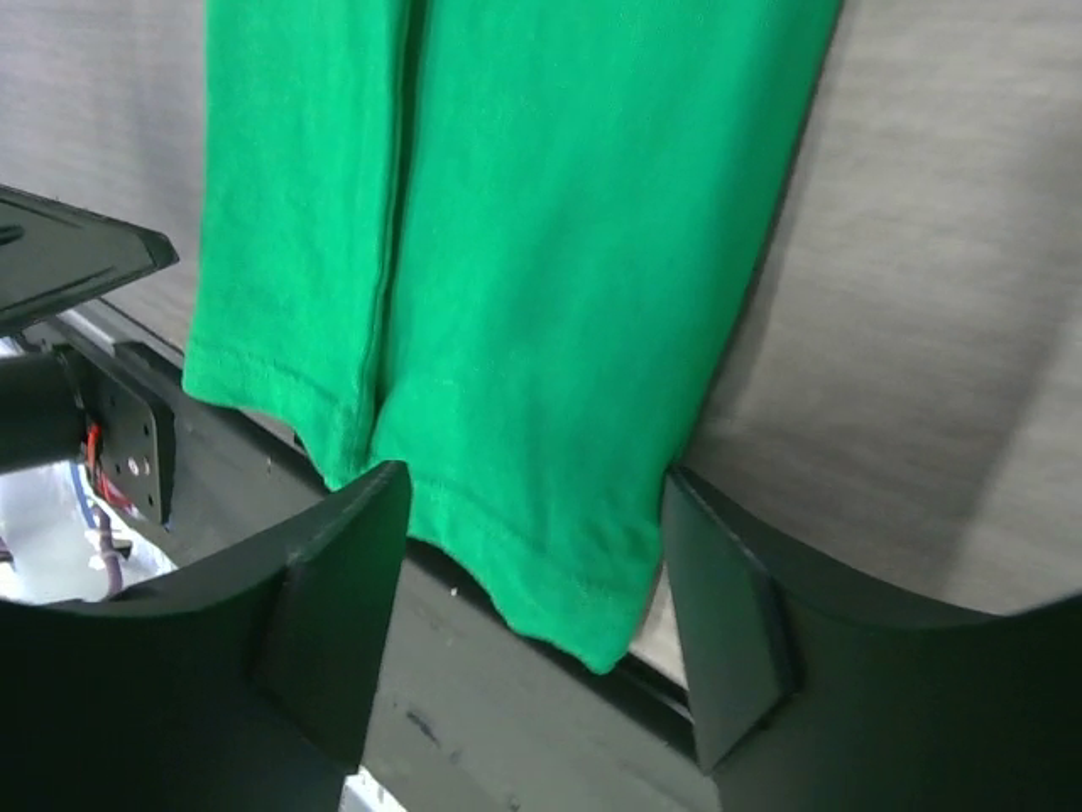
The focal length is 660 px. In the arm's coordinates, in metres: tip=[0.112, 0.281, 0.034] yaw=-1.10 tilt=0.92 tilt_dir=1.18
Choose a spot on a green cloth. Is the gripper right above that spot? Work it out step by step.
Green cloth: pixel (486, 219)
Spot straight below the gripper: (580, 465)
Offset right in the picture ≈ -0.033 m
Offset up in the picture ≈ 0.059 m
Picture right, in the arm's axes = (cos(yaw), sin(yaw)) = (cos(-1.10), sin(-1.10)) = (0.454, -0.891)
Picture up, in the arm's axes = (-sin(yaw), cos(yaw)) = (0.891, 0.454)
Move = offset right * picture right + offset up * picture up = -0.033 * (0.454, -0.891) + 0.059 * (0.891, 0.454) = (0.038, 0.056) m
Target = tip + move = (0.112, 0.281) + (0.038, 0.056) = (0.150, 0.337) m
Distance to move = sqrt(0.038^2 + 0.056^2) = 0.068 m
Lined up (within 0.02 m)? 0.068 >= 0.02, so no
